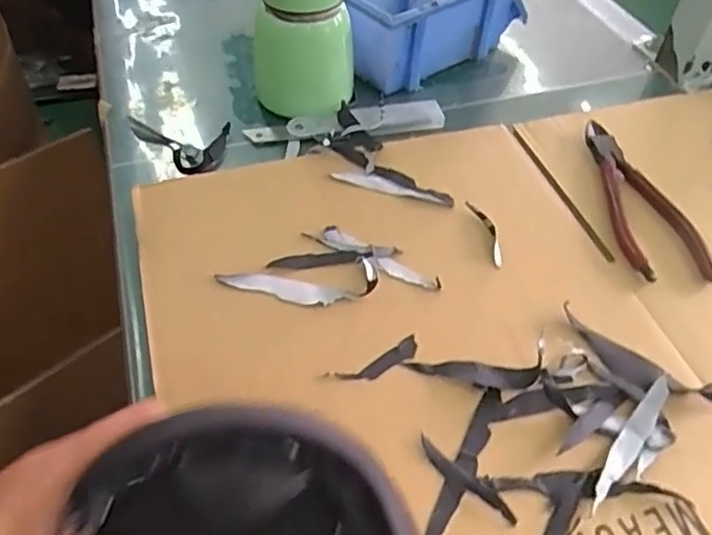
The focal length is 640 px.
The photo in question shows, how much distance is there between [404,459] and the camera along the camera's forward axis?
32.9cm

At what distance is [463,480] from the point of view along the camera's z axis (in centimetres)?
32.3

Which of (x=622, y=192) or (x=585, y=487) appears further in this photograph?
(x=622, y=192)

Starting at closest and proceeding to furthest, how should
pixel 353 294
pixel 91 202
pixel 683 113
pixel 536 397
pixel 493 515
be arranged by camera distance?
pixel 493 515 → pixel 536 397 → pixel 353 294 → pixel 683 113 → pixel 91 202

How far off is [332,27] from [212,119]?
0.13m

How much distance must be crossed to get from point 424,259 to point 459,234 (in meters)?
0.03

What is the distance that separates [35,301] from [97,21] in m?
0.39

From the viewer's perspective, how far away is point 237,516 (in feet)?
0.74

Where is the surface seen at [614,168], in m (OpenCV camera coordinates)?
(0.191, -0.074, 0.471)

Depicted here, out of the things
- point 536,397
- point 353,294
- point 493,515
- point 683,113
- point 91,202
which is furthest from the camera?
point 91,202

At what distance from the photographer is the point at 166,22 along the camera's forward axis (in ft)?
2.04

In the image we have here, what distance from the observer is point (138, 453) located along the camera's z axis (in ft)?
0.71

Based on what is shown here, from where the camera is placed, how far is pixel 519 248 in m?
0.42

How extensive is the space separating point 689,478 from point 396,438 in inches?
5.82

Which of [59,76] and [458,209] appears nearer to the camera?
[458,209]

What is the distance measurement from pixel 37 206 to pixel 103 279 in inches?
5.31

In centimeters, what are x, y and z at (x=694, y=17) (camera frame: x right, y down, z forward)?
(28.9, -21.4, 54.0)

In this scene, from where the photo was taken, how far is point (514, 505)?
0.32 metres

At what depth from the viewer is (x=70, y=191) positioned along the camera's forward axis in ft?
2.56

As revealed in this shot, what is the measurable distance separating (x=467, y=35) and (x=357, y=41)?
0.11 meters

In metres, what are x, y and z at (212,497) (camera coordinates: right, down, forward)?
(-0.050, 0.079, 0.222)

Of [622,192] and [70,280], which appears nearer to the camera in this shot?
[622,192]

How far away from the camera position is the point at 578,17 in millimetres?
663
